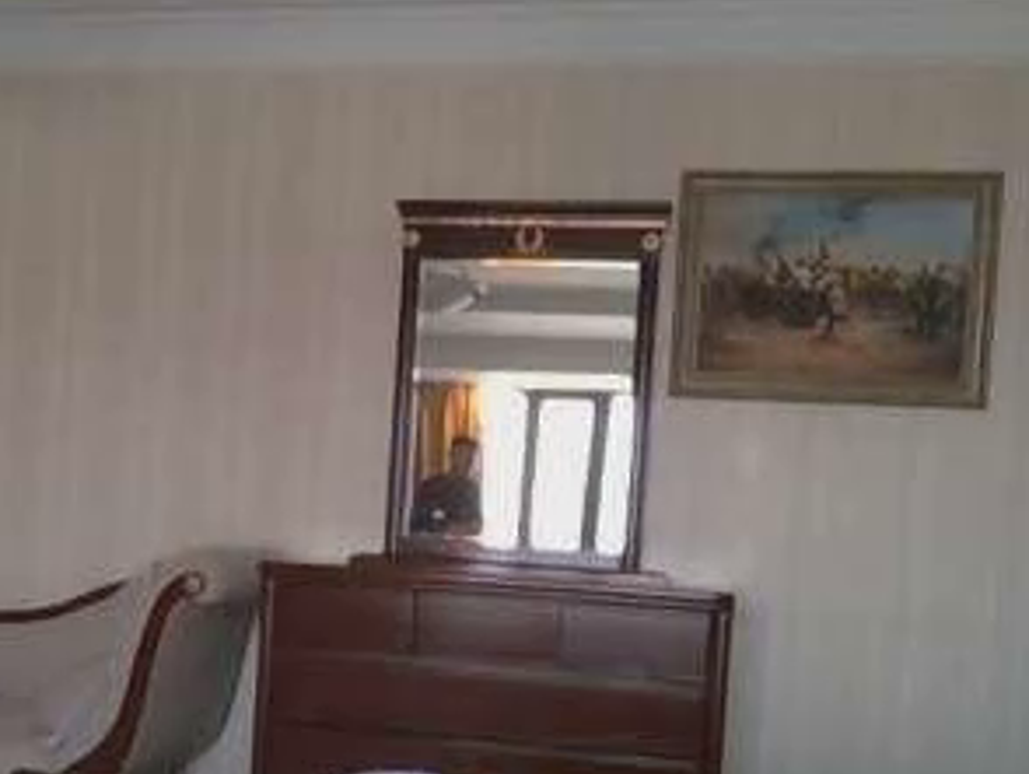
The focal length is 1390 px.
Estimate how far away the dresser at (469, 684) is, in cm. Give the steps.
True size ≈ 110.8 cm
Opposite edges: (261, 671), (722, 701)
Size in pixels = √((722 - 261)² + (701 - 671)²) = 462 px
Depth = focal length · true size / size in pixels = 1390 · 110.8 / 462 = 333.4 cm
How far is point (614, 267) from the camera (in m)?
3.658
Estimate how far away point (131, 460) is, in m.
4.011
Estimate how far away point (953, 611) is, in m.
3.512
